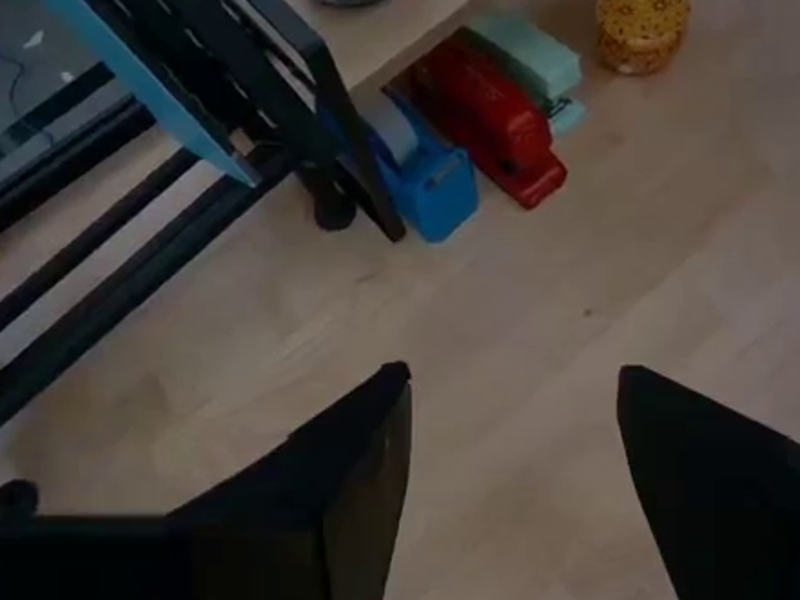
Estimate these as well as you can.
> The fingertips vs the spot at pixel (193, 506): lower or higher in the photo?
The fingertips are higher in the photo.
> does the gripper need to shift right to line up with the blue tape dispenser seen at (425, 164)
No.
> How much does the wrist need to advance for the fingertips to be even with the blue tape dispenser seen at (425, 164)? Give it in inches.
Approximately 10.5 in.
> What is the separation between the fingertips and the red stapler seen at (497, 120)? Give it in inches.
10.9 in, roughly.
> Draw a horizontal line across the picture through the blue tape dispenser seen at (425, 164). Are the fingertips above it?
No.
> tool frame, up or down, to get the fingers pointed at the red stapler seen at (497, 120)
Go up.
